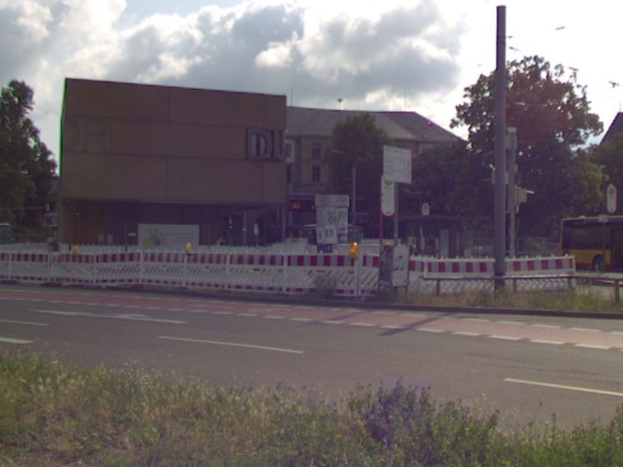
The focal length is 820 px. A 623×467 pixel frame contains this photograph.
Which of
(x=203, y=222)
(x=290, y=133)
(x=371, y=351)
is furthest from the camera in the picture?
(x=203, y=222)

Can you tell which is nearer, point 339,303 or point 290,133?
point 339,303

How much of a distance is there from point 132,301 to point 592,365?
13246mm

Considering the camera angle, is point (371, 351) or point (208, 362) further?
point (371, 351)

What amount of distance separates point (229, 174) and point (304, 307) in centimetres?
1708

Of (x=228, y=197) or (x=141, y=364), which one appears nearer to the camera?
(x=141, y=364)

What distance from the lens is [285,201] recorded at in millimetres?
35461

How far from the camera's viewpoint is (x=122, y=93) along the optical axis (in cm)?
3346

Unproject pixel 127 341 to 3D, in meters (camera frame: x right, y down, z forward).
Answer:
(-2.78, 1.60, 12.79)

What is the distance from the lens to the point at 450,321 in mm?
14861

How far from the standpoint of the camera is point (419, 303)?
1747 centimetres

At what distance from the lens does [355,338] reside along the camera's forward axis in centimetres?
1251

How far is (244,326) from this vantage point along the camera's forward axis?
14435mm

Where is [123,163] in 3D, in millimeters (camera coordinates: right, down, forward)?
(-7489, -2750, 33457)

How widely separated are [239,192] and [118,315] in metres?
18.3

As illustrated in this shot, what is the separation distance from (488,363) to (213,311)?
8738 millimetres

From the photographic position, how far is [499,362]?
1023 cm

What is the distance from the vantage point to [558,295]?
17.7 meters

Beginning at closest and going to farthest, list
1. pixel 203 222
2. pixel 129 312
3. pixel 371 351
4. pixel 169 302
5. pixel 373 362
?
1. pixel 373 362
2. pixel 371 351
3. pixel 129 312
4. pixel 169 302
5. pixel 203 222

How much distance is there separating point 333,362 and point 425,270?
8.65m

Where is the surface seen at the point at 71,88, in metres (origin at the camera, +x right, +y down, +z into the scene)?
(-9.36, -5.53, 32.94)

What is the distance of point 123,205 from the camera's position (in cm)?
3493

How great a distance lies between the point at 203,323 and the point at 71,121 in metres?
20.3
